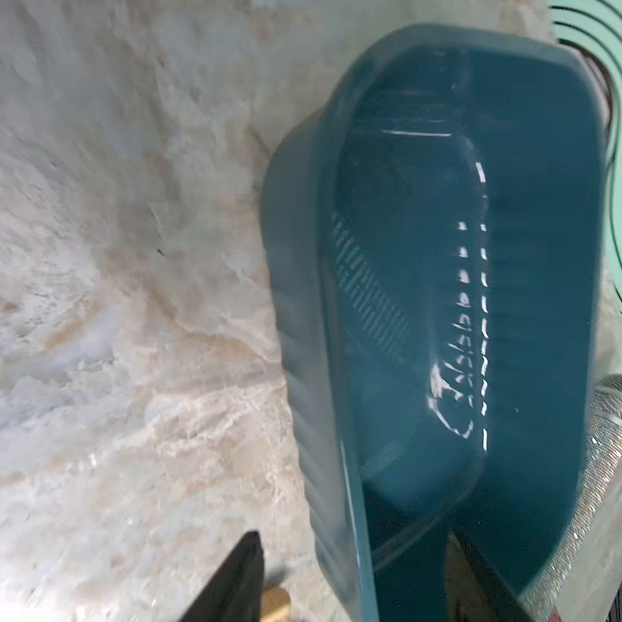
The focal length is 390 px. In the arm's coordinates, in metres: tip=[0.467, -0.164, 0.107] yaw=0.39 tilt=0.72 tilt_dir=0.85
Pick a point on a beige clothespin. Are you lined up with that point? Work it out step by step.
Beige clothespin: pixel (278, 607)
Spot straight below the gripper: (231, 424)
Error right in the picture ~ 0.017 m
Error up in the picture ~ -0.091 m
Picture right, in the arm's axes = (cos(yaw), sin(yaw)) = (cos(0.39), sin(0.39)) = (0.925, 0.380)
Picture up, in the arm's axes = (-sin(yaw), cos(yaw)) = (-0.380, 0.925)
Move = error right * picture right + error up * picture up = 0.017 * (0.925, 0.380) + (-0.091) * (-0.380, 0.925) = (0.050, -0.078) m
New position = tip + move = (0.467, -0.164) + (0.050, -0.078) = (0.517, -0.242) m
Distance to move = sqrt(0.050**2 + (-0.078)**2) = 0.093 m
Lined up (within 0.02 m)? 0.093 >= 0.02, so no
